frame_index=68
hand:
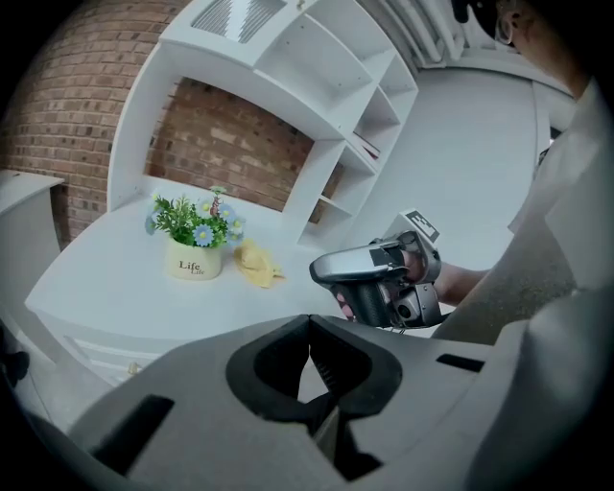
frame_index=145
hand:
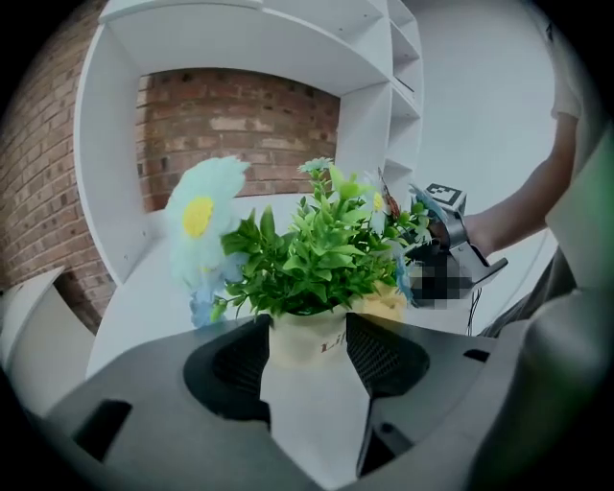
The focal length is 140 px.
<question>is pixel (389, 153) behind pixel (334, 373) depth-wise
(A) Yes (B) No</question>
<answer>A</answer>
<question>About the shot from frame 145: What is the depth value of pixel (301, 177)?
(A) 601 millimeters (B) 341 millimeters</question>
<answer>A</answer>
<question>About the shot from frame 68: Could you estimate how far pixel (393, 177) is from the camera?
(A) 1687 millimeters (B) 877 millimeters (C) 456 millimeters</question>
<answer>B</answer>
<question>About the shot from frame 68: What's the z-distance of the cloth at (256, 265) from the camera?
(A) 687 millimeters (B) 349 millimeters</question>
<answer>B</answer>
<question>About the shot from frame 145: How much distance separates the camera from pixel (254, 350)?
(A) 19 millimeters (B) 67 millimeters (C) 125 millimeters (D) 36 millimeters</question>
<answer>B</answer>
